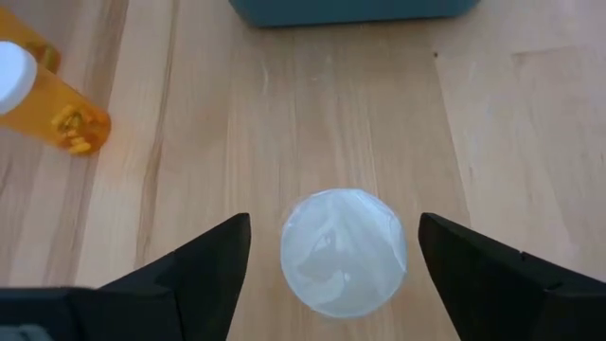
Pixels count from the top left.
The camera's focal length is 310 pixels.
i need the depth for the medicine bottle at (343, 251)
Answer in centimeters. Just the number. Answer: 10.5
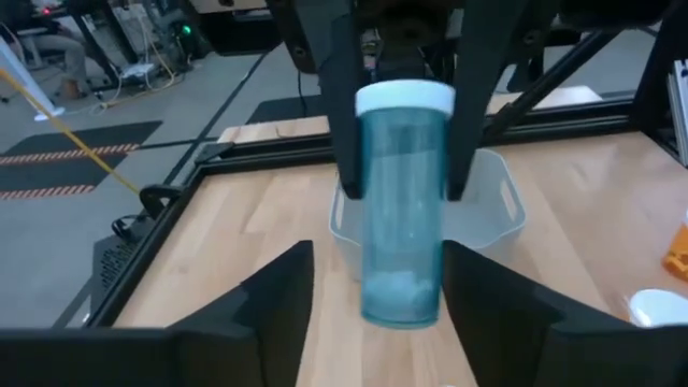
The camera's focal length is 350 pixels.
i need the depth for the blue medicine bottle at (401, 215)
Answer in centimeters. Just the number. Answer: 8.6
